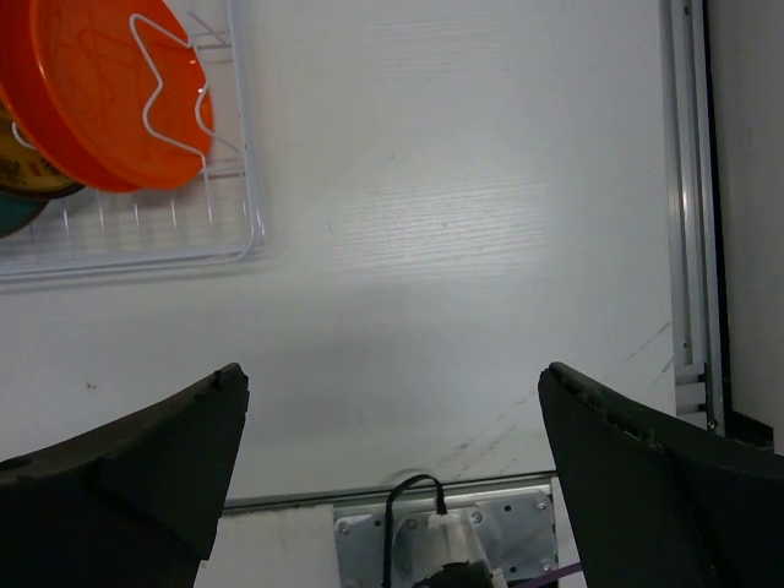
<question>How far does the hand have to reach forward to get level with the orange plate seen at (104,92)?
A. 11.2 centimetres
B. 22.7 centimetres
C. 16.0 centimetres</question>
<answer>B</answer>
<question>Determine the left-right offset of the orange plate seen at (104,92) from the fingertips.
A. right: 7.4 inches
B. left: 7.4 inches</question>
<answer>B</answer>
